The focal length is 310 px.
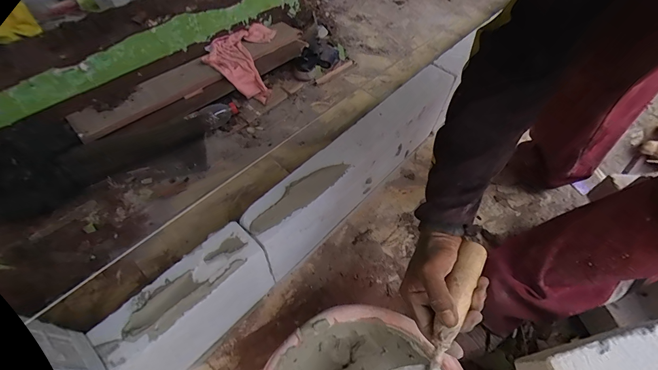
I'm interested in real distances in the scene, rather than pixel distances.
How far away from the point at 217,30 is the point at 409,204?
0.813 meters

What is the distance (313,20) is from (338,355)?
1172mm

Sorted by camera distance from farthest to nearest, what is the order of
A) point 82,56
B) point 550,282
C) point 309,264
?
point 82,56
point 309,264
point 550,282

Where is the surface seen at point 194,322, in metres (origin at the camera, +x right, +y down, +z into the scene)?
(-0.201, 0.205, 0.467)

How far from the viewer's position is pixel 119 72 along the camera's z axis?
2.818 ft

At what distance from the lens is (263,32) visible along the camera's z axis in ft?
3.489

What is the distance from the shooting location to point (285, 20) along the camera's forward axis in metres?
1.184

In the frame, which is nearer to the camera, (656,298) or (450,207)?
(450,207)

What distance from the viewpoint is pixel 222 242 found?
492mm

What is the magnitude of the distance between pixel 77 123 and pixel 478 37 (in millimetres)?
912

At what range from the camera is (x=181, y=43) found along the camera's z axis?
940 millimetres

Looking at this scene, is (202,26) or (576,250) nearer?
(576,250)

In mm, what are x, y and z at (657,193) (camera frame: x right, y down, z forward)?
(411, 11, 390)

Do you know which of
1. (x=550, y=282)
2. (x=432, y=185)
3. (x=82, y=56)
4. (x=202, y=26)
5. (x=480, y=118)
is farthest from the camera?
(x=202, y=26)

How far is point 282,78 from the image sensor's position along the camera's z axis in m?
1.036

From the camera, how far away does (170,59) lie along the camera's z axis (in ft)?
3.085

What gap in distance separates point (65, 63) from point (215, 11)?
42.5 cm

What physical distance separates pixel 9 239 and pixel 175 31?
0.664 m

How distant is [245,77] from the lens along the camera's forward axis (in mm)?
944

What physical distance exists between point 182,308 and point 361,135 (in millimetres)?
436

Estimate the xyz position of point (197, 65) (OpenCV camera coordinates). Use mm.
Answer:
(-406, -367, 960)

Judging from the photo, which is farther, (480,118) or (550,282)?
(550,282)

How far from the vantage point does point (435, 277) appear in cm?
34.0
